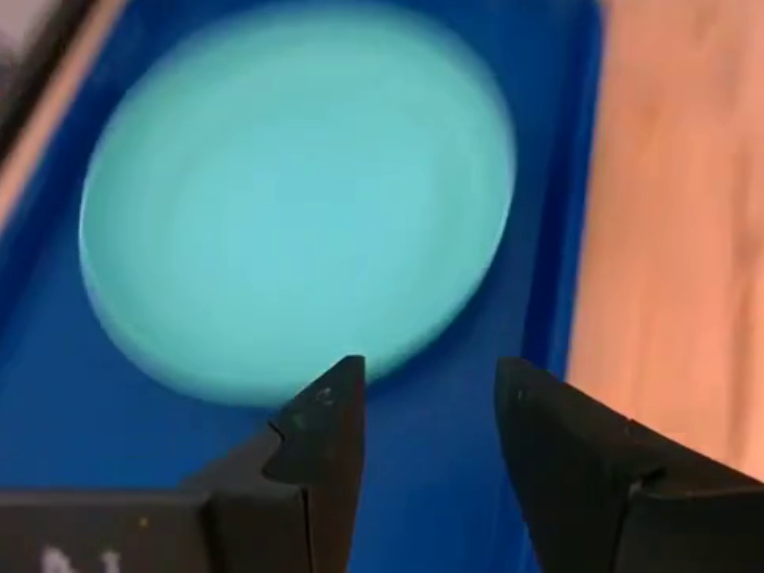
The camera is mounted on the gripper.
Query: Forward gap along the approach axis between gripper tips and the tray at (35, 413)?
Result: roughly 15.8 cm
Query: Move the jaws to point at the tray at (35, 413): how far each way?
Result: left: 21.4 cm and down: 11.2 cm
